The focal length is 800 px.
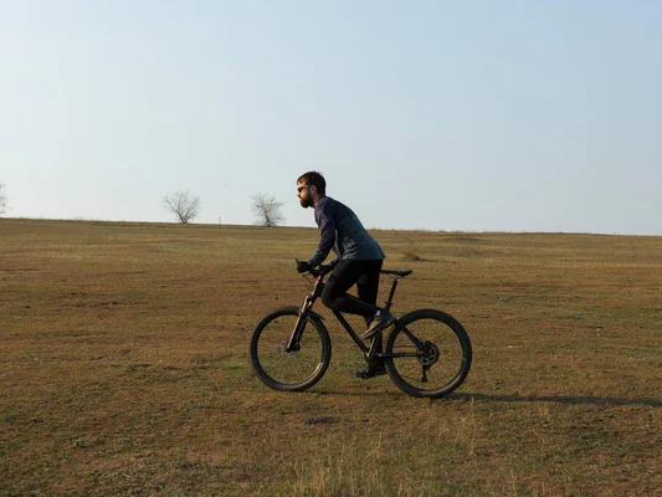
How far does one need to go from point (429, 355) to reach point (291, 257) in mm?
24594

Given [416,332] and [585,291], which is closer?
[416,332]

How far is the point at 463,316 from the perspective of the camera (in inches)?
594

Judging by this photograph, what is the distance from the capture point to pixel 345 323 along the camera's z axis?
800 centimetres

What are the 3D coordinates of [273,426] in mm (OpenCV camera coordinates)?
(-491, 1533, 6848)

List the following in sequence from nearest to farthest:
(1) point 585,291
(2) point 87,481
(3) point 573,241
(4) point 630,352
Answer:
(2) point 87,481 < (4) point 630,352 < (1) point 585,291 < (3) point 573,241

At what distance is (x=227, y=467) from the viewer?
18.9 feet

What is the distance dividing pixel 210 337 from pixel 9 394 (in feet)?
15.1

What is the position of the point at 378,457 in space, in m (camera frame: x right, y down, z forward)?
(0.35, 1.55, 5.91)

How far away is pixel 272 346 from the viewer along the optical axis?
848cm

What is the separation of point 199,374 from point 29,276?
48.0ft

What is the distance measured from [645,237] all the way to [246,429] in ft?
217

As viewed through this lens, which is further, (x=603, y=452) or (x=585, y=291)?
(x=585, y=291)

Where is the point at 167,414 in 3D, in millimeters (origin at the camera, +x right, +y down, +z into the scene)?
(-1495, 1512, 7259)

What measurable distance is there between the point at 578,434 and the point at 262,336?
10.9 feet

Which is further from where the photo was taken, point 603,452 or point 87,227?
point 87,227

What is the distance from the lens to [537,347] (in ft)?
37.5

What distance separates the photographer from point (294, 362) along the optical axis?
27.0ft

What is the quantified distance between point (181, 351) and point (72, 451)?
4726 mm

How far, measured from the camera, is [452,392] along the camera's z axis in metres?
8.06

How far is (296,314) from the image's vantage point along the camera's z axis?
8.22 m

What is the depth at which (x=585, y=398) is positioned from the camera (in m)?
7.88

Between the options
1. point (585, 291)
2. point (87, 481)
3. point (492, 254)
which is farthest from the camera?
point (492, 254)
